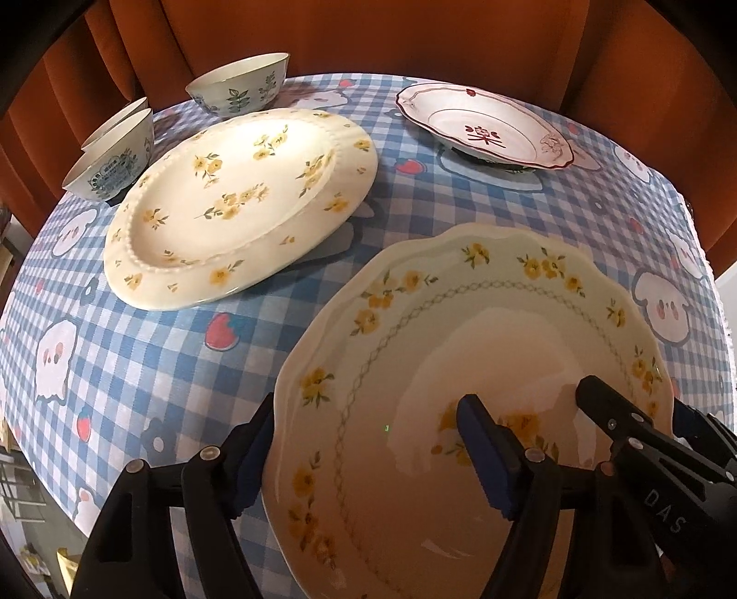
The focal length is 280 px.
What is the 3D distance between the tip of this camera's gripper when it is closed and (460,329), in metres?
0.054

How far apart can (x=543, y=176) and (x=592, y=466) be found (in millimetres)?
249

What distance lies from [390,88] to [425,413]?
0.393m

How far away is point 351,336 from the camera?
0.112 m

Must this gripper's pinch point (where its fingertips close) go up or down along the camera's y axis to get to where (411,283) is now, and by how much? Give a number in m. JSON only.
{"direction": "up", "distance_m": 0.052}

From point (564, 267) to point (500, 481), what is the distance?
0.117m

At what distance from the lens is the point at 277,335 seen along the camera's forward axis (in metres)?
0.142

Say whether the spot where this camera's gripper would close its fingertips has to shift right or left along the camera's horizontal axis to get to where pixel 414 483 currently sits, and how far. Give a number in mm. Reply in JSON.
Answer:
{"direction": "right", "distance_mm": 19}

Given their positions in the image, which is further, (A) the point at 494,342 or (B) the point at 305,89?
(B) the point at 305,89

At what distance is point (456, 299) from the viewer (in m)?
0.132

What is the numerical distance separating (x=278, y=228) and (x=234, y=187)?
0.098 m

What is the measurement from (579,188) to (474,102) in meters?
0.150

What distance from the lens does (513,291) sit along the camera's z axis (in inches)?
5.31

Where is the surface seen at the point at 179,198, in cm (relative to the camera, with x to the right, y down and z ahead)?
(-15.5, -10.0, 17.4)

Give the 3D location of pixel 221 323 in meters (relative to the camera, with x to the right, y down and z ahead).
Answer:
(-0.084, 0.000, 0.144)

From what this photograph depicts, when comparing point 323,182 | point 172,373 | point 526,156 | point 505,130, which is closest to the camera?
point 172,373

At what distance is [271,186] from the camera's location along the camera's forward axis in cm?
17.9

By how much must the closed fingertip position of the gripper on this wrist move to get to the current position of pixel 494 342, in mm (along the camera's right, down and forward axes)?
(62, -25, 2)

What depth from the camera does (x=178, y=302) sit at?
110mm

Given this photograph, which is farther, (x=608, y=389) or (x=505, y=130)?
(x=505, y=130)

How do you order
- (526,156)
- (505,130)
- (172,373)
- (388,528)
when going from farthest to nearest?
(505,130) → (526,156) → (172,373) → (388,528)

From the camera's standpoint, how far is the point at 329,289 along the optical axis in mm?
153

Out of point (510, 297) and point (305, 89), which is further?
point (305, 89)

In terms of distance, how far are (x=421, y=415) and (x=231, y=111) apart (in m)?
0.338

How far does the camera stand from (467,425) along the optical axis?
10.1 cm

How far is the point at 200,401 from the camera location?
12.6 cm

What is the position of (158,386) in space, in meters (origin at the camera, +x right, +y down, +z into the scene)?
(-0.123, 0.037, 0.127)
